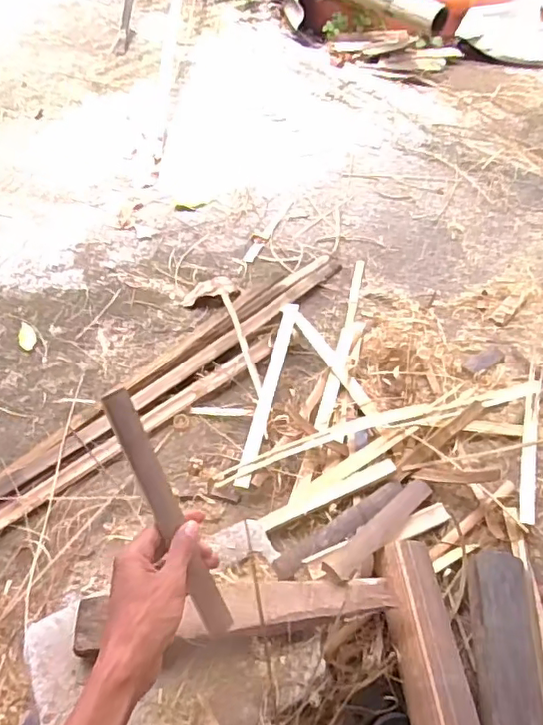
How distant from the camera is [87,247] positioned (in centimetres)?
116.8

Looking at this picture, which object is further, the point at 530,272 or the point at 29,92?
the point at 29,92

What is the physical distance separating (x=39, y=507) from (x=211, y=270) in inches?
20.94

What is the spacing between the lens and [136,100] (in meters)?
1.538

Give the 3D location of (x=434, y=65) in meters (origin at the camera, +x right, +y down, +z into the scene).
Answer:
(0.481, -0.875, 1.672)

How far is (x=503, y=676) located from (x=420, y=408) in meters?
0.369

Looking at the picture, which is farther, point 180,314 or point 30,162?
point 30,162

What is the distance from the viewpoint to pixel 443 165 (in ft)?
4.181

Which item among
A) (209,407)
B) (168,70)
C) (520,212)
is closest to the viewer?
(209,407)

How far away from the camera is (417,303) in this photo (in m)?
1.013

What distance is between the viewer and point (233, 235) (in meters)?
1.166

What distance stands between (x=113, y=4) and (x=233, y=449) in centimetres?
185.7

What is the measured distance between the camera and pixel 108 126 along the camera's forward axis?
4.728ft

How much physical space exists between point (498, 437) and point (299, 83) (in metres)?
1.144

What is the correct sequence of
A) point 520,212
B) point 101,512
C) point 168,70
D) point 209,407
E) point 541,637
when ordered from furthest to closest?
point 168,70 → point 520,212 → point 209,407 → point 101,512 → point 541,637

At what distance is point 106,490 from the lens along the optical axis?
0.819m

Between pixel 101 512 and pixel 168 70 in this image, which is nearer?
pixel 101 512

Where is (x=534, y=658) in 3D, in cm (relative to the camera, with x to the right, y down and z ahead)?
(28.0, 31.5, 60.4)

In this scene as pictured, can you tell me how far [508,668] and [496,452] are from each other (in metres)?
0.306

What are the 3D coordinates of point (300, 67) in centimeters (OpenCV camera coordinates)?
(8.2, -82.2, 158.1)

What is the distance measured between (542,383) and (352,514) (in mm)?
391

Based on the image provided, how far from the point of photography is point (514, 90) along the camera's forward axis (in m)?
1.565

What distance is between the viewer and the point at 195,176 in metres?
1.304
